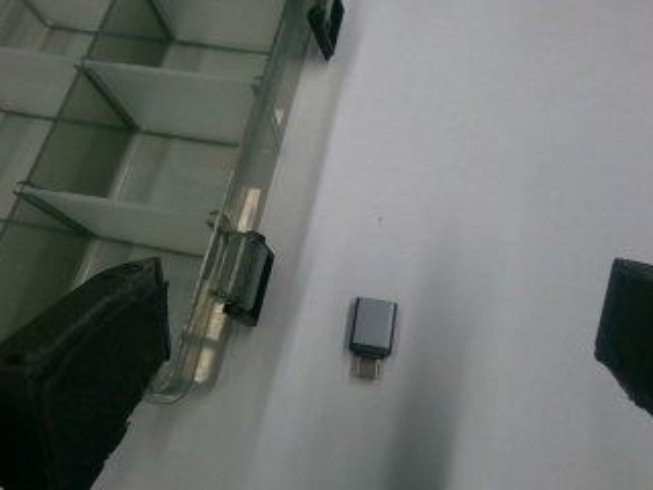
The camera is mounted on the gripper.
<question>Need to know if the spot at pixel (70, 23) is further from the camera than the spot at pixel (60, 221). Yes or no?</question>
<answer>yes</answer>
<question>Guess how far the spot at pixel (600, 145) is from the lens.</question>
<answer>around 17.5 cm</answer>
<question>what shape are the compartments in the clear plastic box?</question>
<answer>they're roughly rectangular.</answer>
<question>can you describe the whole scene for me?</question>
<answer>the view looks down on a plain white surface with a clear, divided plastic box on the left and a little grey adapter with a metal plug lying near the middle. the compartments that can be seen in the box look empty. two black gripper fingers poke in from the left and right sides.</answer>
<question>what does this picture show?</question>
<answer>a small grey usb adapter lies on a white surface next to a clear plastic compartment box, with dark gripper fingers at the edges.</answer>
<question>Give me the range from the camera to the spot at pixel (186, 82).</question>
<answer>around 15.1 cm</answer>
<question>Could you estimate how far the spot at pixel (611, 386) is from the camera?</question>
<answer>around 14.6 cm</answer>
